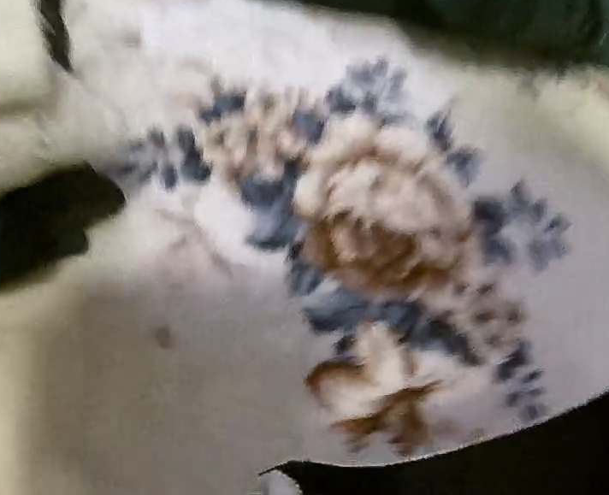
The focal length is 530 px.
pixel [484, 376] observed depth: 0.214 meters
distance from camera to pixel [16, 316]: 0.177 meters
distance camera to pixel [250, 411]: 0.182 meters
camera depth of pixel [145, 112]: 0.242 meters
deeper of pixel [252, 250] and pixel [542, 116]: pixel [542, 116]
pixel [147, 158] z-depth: 0.228 meters
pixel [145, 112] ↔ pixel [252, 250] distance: 0.091 meters
